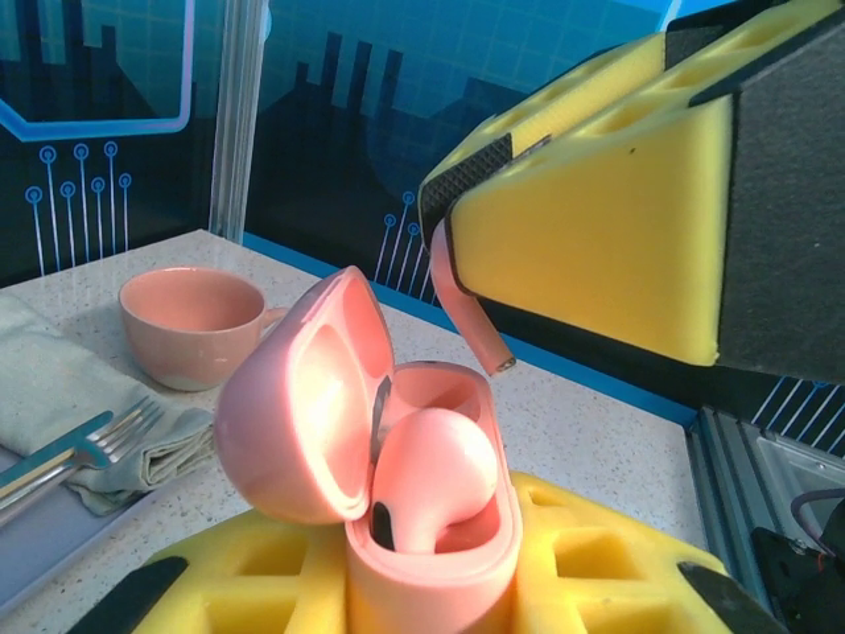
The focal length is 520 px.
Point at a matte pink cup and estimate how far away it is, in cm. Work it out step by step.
Pixel: (194, 320)
Opposite edges: (142, 369), (228, 272)
Span in pixels = sqrt((228 - 142)^2 + (369 - 272)^2) = 130 px
Actual span: about 11.6 cm
Depth = focal length * actual span / span in pixels = 520 * 11.6 / 130 = 46.4 cm
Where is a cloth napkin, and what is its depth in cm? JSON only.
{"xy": [57, 383], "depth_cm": 38.4}
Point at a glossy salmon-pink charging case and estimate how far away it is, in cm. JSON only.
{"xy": [295, 406], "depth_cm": 5.0}
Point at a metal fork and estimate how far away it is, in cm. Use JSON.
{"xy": [107, 445], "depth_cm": 34.5}
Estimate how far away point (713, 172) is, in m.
0.061
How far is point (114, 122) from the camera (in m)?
0.566
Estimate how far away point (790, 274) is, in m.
0.068
